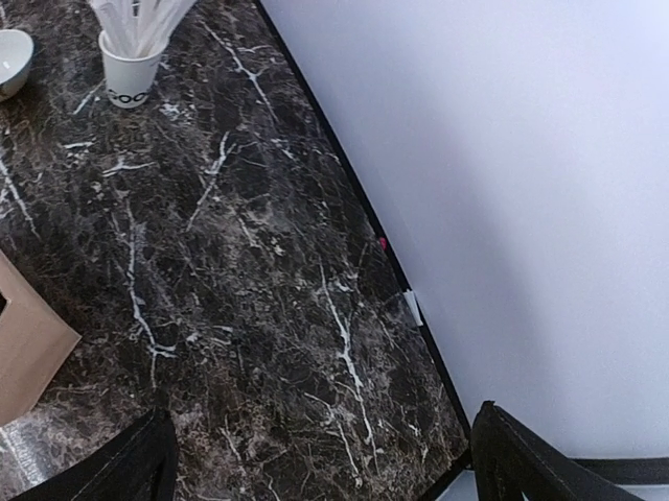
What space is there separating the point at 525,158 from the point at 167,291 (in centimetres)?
45.5

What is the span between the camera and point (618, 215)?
0.995ft

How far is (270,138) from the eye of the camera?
1.733ft

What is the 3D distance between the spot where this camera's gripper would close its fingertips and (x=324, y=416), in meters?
0.383

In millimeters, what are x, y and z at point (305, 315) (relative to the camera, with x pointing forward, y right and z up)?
(471, -25, -86)

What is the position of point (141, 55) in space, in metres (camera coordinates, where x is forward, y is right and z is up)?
(0.358, -0.227, 0.242)

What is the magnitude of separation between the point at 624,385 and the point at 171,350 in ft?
1.881

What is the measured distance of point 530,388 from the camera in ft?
1.493

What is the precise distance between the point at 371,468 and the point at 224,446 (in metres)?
0.217

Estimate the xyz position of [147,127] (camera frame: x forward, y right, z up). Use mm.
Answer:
(435, -245, 171)

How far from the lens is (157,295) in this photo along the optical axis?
0.385 meters

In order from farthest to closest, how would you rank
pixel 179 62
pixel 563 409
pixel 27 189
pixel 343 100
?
pixel 343 100, pixel 179 62, pixel 563 409, pixel 27 189

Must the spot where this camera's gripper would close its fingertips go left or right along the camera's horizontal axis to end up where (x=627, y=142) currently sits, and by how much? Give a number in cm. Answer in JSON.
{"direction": "right", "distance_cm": 31.8}

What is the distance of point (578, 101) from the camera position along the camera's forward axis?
0.981ft

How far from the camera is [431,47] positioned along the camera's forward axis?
415 millimetres

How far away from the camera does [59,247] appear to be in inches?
13.36

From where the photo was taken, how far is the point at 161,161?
0.433 meters

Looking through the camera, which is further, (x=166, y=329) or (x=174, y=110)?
(x=174, y=110)

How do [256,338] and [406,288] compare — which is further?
[406,288]

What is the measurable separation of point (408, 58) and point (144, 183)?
0.397m

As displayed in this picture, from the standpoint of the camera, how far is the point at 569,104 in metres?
0.309

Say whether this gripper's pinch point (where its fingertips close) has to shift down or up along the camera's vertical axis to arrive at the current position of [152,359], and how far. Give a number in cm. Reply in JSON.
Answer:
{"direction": "down", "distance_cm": 7.1}

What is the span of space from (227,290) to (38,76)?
43.4cm

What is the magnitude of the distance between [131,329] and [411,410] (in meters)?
0.414

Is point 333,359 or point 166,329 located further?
point 333,359

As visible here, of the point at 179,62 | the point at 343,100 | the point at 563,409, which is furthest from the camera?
the point at 343,100

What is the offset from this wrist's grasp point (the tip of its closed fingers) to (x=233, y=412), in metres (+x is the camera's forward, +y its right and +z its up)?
(0.293, -0.108, -0.140)
